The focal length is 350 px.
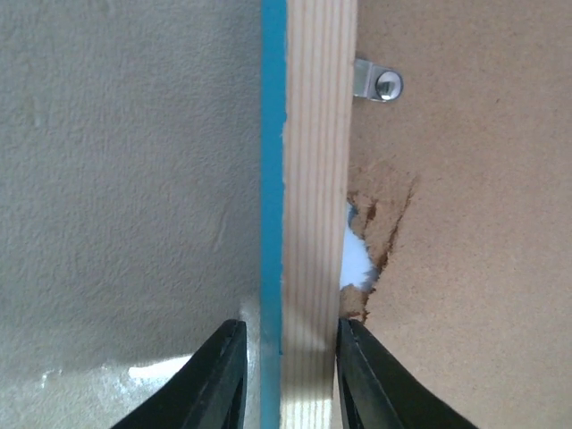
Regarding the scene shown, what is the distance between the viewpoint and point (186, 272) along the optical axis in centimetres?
9.1

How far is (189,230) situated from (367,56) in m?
0.06

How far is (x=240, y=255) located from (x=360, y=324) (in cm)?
3.6

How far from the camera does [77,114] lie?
0.07 metres

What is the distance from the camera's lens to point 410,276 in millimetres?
107

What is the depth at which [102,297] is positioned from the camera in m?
0.09

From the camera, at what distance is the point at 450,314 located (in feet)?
0.38

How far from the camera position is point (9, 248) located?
0.255 ft

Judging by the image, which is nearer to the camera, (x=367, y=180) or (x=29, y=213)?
(x=29, y=213)

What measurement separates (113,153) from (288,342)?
60 millimetres

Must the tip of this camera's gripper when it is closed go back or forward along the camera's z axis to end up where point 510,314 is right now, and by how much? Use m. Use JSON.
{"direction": "forward", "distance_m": 0.036}

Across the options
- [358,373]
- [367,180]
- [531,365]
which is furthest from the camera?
[531,365]

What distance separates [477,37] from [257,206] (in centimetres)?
7.6

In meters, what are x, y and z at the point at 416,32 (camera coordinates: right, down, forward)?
(0.033, -0.047, 0.090)

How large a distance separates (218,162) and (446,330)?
9.5 cm

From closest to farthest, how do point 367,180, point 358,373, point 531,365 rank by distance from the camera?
point 358,373, point 367,180, point 531,365

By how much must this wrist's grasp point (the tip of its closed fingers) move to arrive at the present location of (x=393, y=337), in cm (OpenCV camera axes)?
(3.3, 0.5, 1.6)

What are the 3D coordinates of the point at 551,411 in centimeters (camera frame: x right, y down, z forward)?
(11.9, 8.8, 15.6)

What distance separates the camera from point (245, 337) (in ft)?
0.31

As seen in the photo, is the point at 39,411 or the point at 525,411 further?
the point at 525,411

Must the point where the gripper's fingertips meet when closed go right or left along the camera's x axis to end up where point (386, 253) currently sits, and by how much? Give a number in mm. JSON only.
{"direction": "right", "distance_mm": 28}

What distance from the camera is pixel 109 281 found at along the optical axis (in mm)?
86

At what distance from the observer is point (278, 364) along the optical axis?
8.5 cm

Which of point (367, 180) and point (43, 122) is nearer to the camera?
point (43, 122)

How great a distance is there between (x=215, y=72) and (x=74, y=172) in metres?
0.04

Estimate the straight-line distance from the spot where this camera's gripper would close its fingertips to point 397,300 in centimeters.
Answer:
3.6

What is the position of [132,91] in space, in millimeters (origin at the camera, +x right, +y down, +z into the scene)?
(-34, -28, 77)
